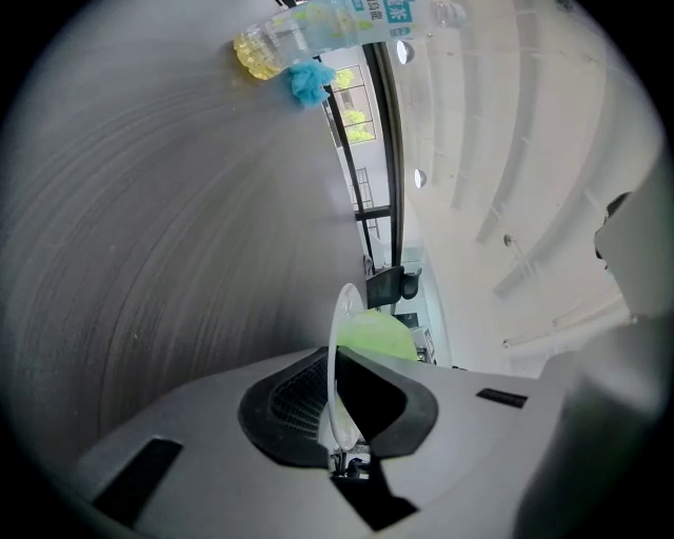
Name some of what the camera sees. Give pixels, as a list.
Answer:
- blue scrap [309,82]
- plastic bottle [315,25]
- cabbage [374,336]

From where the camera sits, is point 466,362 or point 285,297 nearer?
point 285,297

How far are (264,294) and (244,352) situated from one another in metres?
0.044

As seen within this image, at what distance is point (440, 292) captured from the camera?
370.6cm

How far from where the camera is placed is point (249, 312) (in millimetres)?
96

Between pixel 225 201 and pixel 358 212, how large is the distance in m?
0.856

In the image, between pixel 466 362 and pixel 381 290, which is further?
pixel 466 362

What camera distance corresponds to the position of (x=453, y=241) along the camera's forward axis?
155.63 inches

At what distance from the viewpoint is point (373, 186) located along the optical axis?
6259 millimetres

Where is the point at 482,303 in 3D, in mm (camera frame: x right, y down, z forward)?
(3600, 867, 3038)

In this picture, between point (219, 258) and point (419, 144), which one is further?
point (419, 144)

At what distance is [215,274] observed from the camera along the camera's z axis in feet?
0.250

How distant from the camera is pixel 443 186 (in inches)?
166.91

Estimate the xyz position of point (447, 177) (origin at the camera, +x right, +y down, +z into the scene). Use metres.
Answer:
(3.462, -2.835, 3.969)

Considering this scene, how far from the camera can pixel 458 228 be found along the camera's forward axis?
394.4 centimetres

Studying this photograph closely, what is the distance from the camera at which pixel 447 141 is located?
3.358 meters

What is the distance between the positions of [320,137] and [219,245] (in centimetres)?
42.5

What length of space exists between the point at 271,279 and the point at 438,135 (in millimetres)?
6290
